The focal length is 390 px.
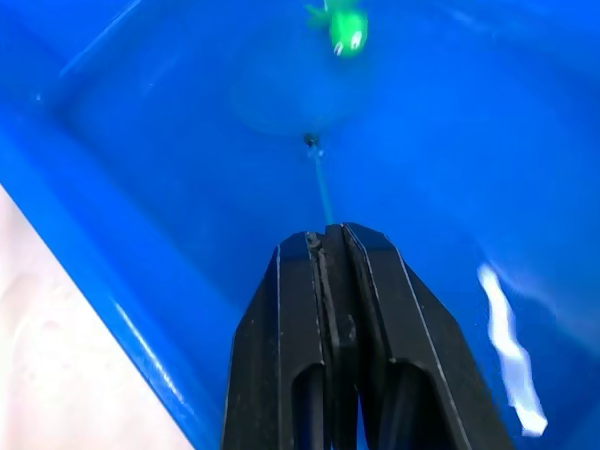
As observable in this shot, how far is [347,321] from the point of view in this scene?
64 millimetres

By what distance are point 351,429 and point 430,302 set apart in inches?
0.97

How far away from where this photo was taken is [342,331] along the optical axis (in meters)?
0.06

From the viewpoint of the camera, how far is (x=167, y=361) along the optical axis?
0.09 m

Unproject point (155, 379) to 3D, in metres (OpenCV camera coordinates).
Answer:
(-0.033, 0.035, 0.090)

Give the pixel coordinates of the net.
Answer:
(322, 188)

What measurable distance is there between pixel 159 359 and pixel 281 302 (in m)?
0.05

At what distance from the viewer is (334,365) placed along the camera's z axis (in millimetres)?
60

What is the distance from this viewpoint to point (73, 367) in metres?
0.19

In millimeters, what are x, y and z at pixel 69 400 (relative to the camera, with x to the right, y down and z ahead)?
(-108, 82, 184)

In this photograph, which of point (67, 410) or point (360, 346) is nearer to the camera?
point (360, 346)

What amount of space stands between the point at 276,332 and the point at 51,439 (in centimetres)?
18.3

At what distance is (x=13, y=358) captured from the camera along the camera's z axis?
198 millimetres

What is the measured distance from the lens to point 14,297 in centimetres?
21.0

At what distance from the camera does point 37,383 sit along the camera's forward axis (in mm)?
191

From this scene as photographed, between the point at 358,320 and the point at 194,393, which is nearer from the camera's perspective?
the point at 358,320

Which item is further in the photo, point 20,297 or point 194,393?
point 20,297
